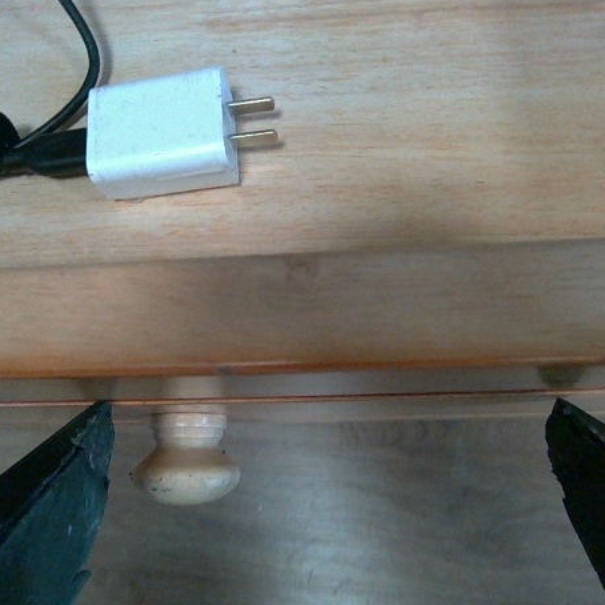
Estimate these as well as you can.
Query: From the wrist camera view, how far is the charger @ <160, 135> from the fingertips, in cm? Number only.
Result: 8.8
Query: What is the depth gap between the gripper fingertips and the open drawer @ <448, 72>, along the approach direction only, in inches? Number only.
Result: 4.3
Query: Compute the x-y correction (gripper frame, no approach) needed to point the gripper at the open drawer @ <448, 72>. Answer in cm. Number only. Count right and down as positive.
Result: 4.8, -4.5
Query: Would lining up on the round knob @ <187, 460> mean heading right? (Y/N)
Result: N
